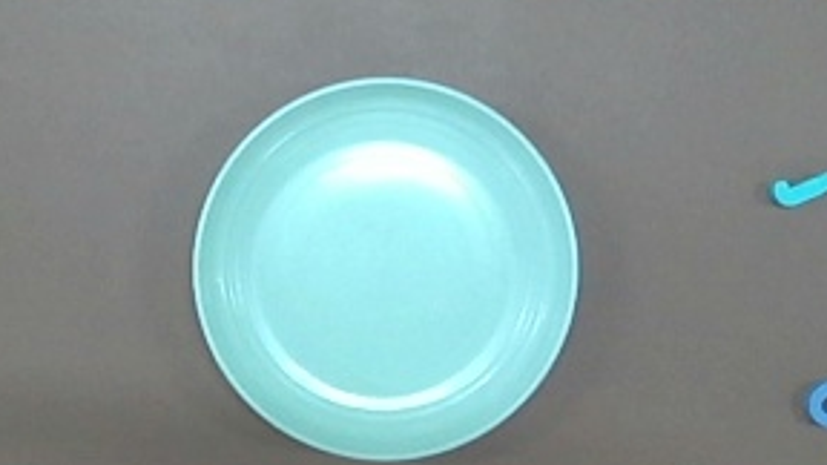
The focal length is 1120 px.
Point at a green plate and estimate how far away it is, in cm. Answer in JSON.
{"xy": [386, 271], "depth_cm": 59.4}
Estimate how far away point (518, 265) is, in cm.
59.0
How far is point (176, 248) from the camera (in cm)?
59.8
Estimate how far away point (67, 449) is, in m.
0.608
